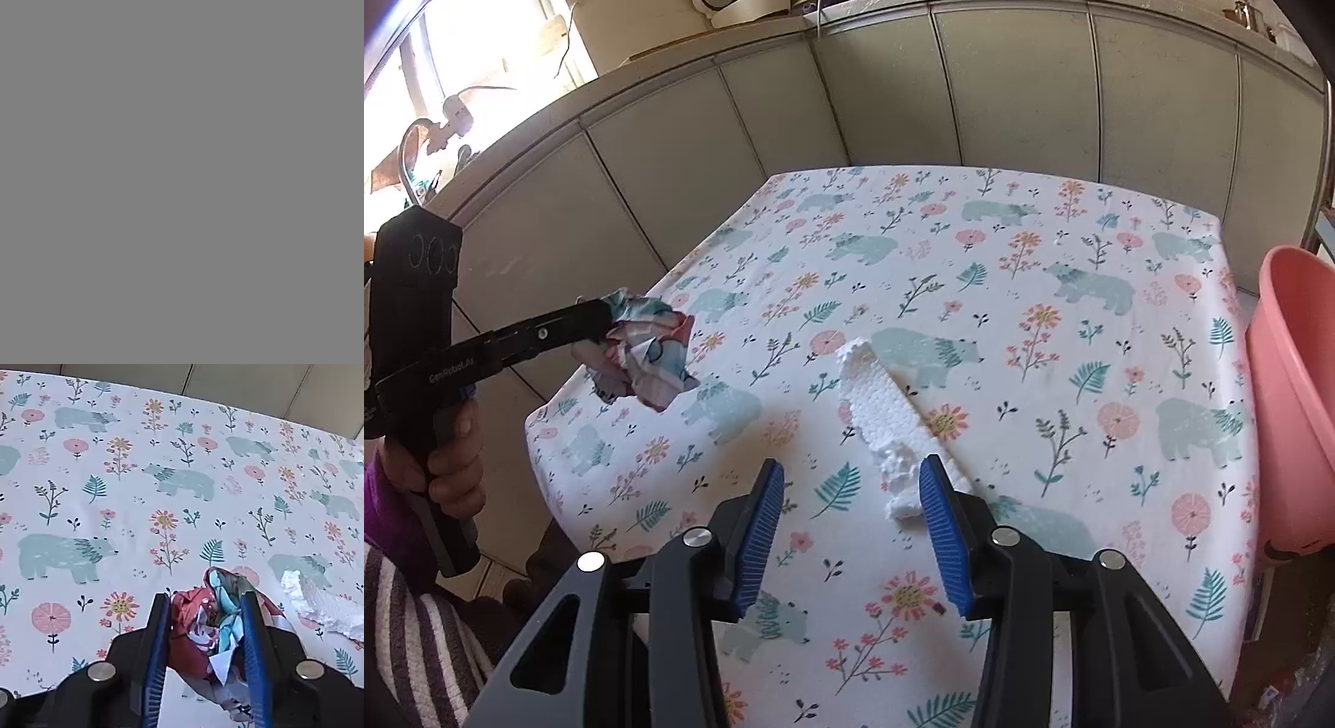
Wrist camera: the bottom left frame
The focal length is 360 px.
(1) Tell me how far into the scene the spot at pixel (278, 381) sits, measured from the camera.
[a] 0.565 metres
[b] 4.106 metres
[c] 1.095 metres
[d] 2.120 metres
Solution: [c]
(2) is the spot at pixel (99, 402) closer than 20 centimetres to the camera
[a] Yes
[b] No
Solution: [b]
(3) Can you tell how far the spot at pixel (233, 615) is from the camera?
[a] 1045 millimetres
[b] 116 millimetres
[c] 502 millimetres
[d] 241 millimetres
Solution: [b]
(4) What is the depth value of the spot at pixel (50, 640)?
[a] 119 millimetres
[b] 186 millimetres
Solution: [b]
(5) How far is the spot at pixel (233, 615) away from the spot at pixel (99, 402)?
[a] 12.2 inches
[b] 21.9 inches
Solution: [a]
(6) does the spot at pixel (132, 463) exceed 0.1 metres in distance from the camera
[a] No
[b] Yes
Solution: [b]
